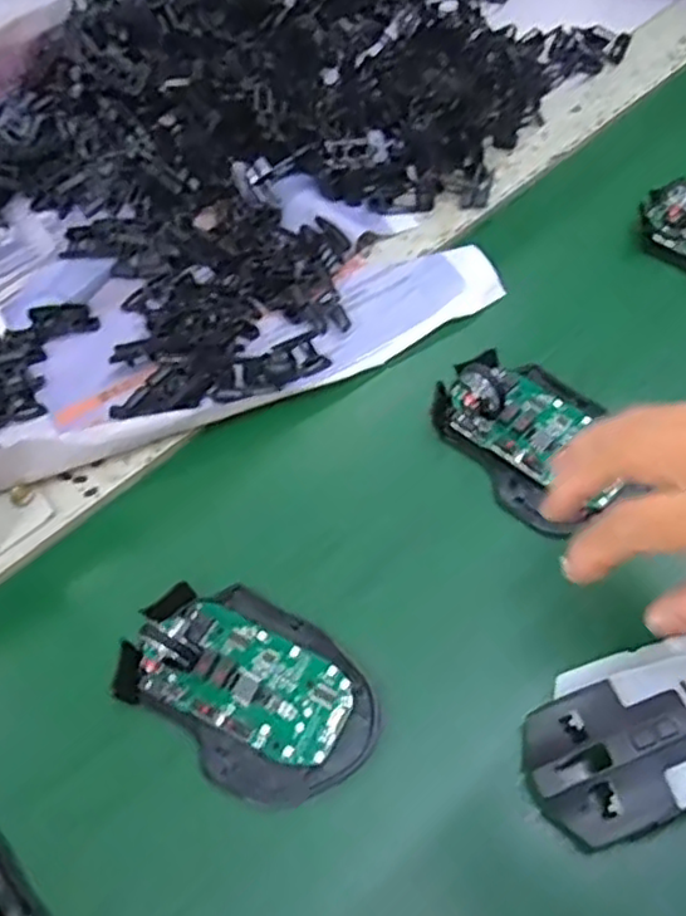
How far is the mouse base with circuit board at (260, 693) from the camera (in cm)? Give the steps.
Opposite edges: (149, 605), (349, 777)
Physical span ~ 11.2 cm
Span in pixels = sqrt((349 - 149)**2 + (777 - 605)**2) = 264 px
Focal length ~ 760 px
Distance = focal length * physical span / span in pixels = 760 * 11.2 / 264 = 32.2 cm
